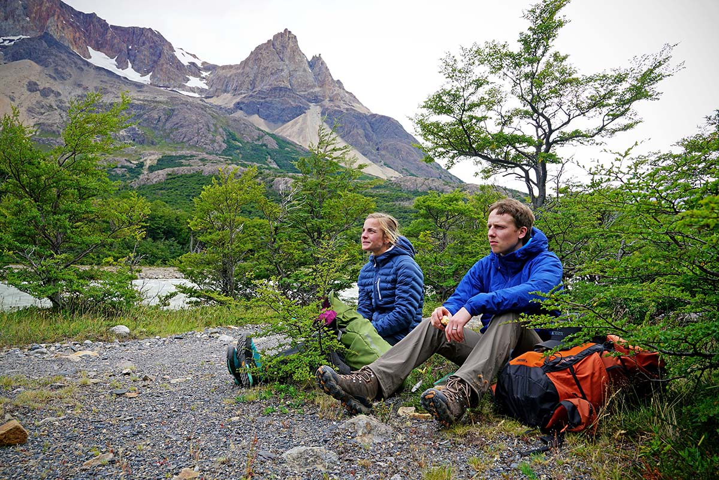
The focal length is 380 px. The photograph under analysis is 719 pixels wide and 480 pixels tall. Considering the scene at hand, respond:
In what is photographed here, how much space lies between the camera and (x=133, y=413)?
2.85 metres

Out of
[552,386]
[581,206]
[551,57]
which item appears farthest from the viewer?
[551,57]

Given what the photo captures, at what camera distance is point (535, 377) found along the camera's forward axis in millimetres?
2250

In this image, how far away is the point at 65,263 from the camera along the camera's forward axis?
7.51m

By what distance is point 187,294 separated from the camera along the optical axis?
954 centimetres

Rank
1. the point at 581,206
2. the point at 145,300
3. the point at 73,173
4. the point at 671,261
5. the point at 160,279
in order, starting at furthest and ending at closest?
the point at 160,279 → the point at 145,300 → the point at 73,173 → the point at 581,206 → the point at 671,261

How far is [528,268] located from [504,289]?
1.51 ft

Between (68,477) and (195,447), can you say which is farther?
(195,447)

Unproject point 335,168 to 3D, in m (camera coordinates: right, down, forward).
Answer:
(-0.58, -1.71, 8.97)

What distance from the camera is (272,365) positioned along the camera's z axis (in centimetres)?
318

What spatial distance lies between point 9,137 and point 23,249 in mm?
2203

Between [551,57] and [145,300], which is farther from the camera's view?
[551,57]

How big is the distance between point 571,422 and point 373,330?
1.53 meters

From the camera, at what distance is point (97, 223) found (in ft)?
26.8

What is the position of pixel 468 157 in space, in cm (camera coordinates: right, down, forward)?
(404, -305, 1390)

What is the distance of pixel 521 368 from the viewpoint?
7.60 ft

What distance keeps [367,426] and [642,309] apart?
2.37 metres

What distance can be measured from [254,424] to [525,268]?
2239 millimetres

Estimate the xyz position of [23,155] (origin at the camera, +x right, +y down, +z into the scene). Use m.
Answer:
(-6.58, -1.65, 7.35)

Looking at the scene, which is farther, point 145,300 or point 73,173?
point 145,300

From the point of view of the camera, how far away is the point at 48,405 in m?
2.86

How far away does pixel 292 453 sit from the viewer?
209 cm

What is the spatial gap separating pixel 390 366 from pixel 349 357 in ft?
1.67
